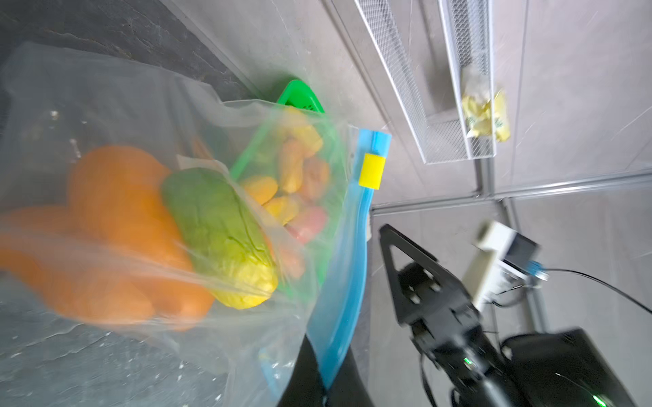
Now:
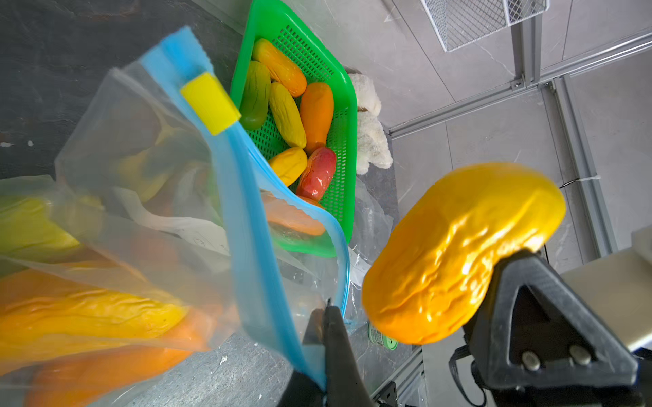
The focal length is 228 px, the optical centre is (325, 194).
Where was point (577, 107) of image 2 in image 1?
[522, 224]
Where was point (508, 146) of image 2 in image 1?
[469, 243]
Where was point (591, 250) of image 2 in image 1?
hidden
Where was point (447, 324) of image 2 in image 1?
moved
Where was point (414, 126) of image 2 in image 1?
[394, 208]
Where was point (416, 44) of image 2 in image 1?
[403, 148]
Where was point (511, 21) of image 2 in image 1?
[472, 156]
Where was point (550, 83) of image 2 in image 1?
[502, 201]
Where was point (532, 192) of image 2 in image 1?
moved
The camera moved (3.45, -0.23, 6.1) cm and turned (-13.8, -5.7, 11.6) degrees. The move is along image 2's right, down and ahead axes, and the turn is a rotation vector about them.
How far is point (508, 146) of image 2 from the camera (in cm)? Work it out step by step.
Same point in image 1: (469, 243)
Lens distortion: small
Without the rotation = (469, 243) rotated by (13.8, 5.7, -11.6) degrees = (504, 155)
Shift in y = 155 - 146 = 9 px, too small to triangulate
Depth ~ 68.6 cm
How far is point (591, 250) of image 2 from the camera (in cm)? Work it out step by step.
Same point in image 1: hidden, so can't triangulate
Depth ~ 55.3 cm
